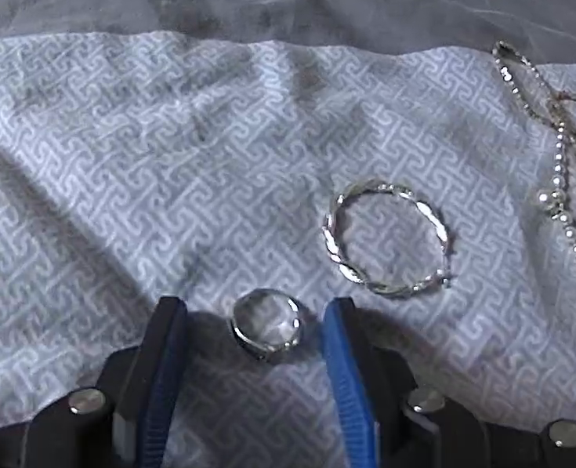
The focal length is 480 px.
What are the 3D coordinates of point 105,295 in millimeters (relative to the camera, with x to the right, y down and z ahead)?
(-46, 16, 115)

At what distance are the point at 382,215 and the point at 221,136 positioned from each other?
55 mm

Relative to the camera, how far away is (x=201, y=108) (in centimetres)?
15.3

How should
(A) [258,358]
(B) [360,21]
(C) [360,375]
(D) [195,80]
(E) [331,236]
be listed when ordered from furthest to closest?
(B) [360,21] > (D) [195,80] > (E) [331,236] > (A) [258,358] > (C) [360,375]

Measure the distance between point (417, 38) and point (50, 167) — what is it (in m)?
0.157

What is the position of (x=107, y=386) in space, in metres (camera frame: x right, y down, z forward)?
(-0.035, 0.031, 0.087)

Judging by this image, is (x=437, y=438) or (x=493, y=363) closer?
(x=437, y=438)

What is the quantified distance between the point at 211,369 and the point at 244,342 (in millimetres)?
10

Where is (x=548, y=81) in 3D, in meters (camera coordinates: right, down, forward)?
(0.123, -0.068, 0.194)

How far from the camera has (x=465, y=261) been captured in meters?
0.137

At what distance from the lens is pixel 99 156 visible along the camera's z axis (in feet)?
0.448

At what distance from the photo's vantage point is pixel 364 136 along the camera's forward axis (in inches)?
6.19

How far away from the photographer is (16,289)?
4.30 inches

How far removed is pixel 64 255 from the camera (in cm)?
11.7

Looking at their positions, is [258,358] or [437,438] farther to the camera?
[258,358]

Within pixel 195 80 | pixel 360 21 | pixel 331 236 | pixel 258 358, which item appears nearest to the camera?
pixel 258 358

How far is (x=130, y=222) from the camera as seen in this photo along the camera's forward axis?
127mm

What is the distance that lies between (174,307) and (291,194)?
50mm

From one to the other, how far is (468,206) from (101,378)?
118 millimetres

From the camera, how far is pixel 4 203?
12.1cm

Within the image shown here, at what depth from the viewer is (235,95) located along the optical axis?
0.519ft

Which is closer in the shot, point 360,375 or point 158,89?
point 360,375
